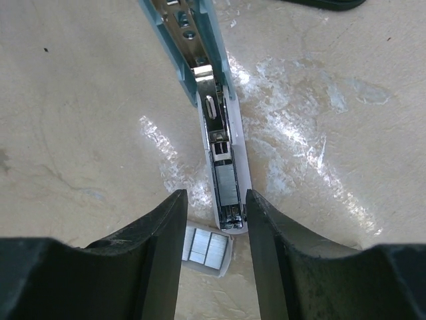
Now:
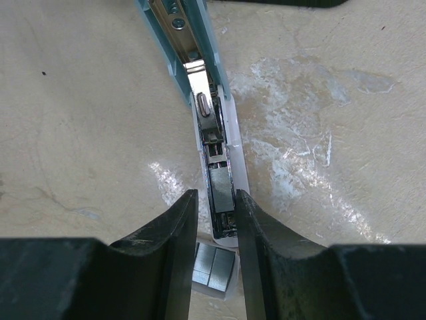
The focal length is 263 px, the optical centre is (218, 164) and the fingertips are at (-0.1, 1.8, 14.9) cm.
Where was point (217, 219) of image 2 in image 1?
[222, 211]
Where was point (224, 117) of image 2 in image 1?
[229, 118]
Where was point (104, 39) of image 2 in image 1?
[109, 18]
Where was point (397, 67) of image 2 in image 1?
[396, 80]
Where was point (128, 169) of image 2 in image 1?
[131, 155]
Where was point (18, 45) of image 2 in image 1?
[18, 15]
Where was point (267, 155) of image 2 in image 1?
[265, 153]
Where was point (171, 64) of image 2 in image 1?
[179, 69]
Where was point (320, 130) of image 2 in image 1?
[316, 134]
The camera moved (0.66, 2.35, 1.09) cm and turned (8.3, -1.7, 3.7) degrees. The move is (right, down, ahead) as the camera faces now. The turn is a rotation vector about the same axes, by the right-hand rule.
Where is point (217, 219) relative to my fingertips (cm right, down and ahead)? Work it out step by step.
Same point in image 1: (222, 211)
Lens distortion: small
With the camera's turn undone = (222, 211) rotated by (-8.3, 1.7, -3.7) degrees = (235, 251)
Shift in y = 251 - 219 = 32 px
Pixels from centre = 251 - 164 = 87 px
Depth = (focal length × move down - pixels from centre × move ahead) / shift = (263 × 2.35 - 87 × 1.09) / 32 = (618.05 - 94.83) / 32 = 523.22 / 32 = 16.4 cm
Right of the camera = (x - centre x) × depth / focal length = (217 - 218) × 16.4 / 263 = -0.1 cm
Down from the camera = (y - centre y) × depth / focal length = (219 - 164) × 16.4 / 263 = 3.4 cm
From the fingertips = (right, down, depth) - fingertips = (-0.1, 3.4, 16.4) - (-0.1, 1.8, 14.9) = (0.0, 1.6, 1.5) cm
Between the fingers? no
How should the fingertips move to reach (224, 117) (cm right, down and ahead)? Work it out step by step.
Same point in image 1: (229, 118)
Lens distortion: small
With the camera's turn undone = (229, 118) rotated by (-8.3, 1.7, -3.7) degrees = (235, 156)
Shift in y = 156 - 117 = 39 px
Pixels from centre = 156 - 164 = -8 px
Depth = (focal length × move down - pixels from centre × move ahead) / shift = (263 × 2.35 - (-8) × 1.09) / 39 = (618.05 - (-8.72)) / 39 = 626.77 / 39 = 16.1 cm
Right of the camera = (x - centre x) × depth / focal length = (224 - 218) × 16.1 / 263 = 0.4 cm
Down from the camera = (y - centre y) × depth / focal length = (117 - 164) × 16.1 / 263 = -2.9 cm
From the fingertips = (right, down, depth) - fingertips = (0.4, -2.9, 16.1) - (-0.1, 1.8, 14.9) = (0.5, -4.7, 1.2) cm
Between the fingers? no
